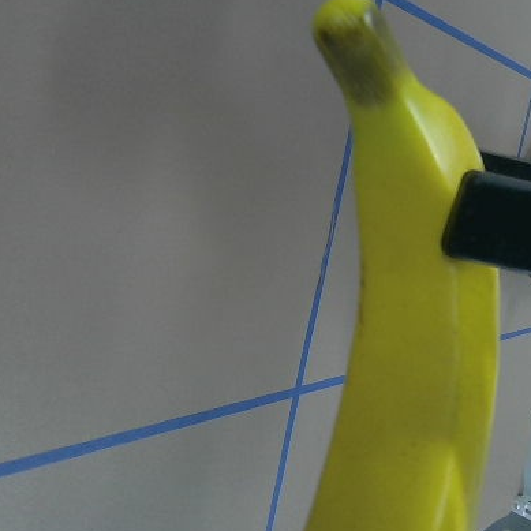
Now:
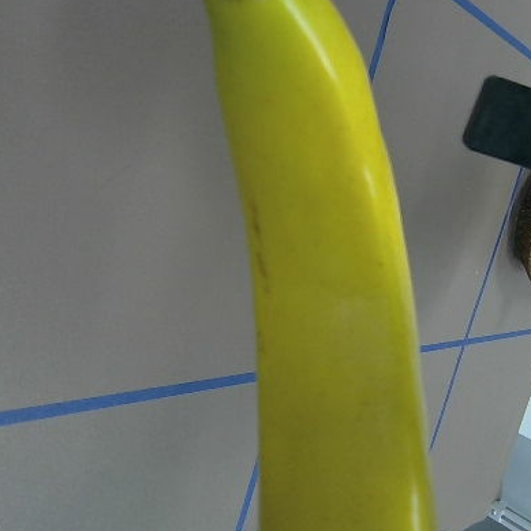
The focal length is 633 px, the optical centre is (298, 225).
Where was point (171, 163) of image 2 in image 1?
[174, 210]
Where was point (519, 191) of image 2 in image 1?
hidden
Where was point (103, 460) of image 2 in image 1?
[131, 491]
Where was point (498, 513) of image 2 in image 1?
[522, 508]
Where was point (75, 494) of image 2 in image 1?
[108, 525]
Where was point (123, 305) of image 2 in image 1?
[139, 345]
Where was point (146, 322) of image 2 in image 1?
[162, 359]
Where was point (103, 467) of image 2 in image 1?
[131, 497]
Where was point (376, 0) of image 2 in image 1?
hidden
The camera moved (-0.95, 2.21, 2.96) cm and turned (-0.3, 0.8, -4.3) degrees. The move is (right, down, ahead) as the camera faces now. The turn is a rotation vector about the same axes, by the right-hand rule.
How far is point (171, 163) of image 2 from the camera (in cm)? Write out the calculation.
In image 1: (174, 210)
Lens distortion: small
Without the rotation = (174, 210) rotated by (0.3, -0.8, 4.3) degrees = (166, 197)
Shift in y = 197 - 163 = 34 px
Pixels from centre = 197 - 225 = -28 px
Depth = (focal length · move down - pixels from centre · move ahead) / shift = (633 · 2.21 - (-28) · 2.96) / 34 = (1398.93 - (-82.88)) / 34 = 1481.81 / 34 = 43.6 cm
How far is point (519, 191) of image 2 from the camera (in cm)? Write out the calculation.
In image 1: hidden, so can't triangulate
Depth ≈ 90.7 cm
